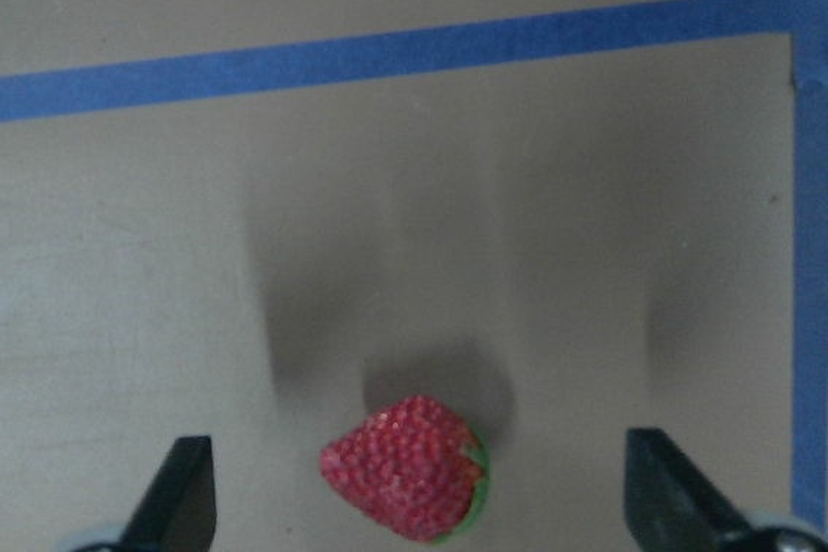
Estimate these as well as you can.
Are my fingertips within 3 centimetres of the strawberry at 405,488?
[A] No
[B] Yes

[B]

